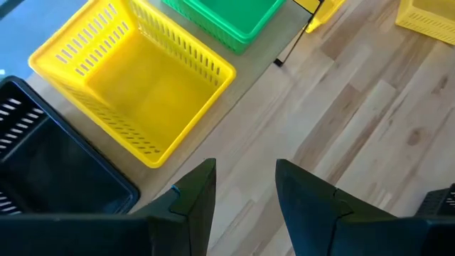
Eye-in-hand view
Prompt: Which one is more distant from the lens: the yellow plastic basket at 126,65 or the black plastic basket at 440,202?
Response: The black plastic basket.

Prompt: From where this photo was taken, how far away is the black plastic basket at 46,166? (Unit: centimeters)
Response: 23.7 cm.

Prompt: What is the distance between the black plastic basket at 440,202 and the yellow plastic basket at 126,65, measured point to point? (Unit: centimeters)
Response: 48.5 cm.

